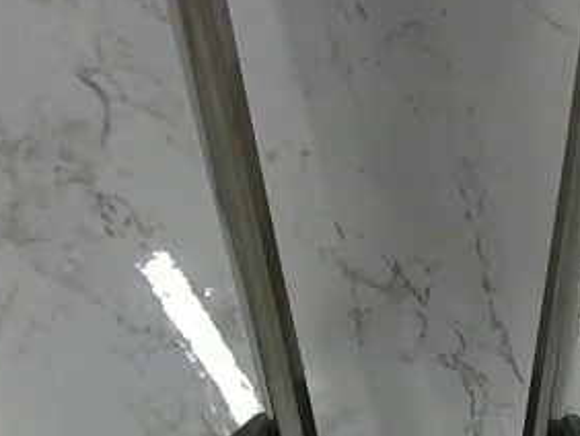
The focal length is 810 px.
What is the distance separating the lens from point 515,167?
0.503 ft

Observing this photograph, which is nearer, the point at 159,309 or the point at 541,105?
the point at 541,105

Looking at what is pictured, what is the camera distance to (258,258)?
0.17m

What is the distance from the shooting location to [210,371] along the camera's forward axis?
0.17 m

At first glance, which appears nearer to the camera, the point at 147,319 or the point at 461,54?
the point at 461,54

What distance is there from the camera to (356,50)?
15.3 centimetres

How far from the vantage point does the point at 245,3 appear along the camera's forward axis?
0.509ft

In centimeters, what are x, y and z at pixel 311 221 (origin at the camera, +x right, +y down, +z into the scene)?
(0.5, 0.1, 16.2)

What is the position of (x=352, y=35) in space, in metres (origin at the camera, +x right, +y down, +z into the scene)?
(0.012, -0.033, 0.153)

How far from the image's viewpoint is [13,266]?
6.88 inches

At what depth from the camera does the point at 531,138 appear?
0.497 ft

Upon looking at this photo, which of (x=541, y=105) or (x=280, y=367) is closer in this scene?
(x=541, y=105)

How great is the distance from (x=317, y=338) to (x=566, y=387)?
0.176ft

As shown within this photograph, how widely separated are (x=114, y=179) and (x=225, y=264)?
0.087ft

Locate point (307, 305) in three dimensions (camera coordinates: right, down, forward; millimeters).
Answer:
(4, 18, 166)

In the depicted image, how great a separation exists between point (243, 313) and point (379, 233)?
1.30 inches

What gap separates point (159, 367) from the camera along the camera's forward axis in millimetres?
175

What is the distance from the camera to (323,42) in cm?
15.4

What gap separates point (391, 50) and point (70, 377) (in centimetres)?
9.6

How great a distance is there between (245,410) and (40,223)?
0.184 ft

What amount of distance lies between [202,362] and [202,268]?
21mm
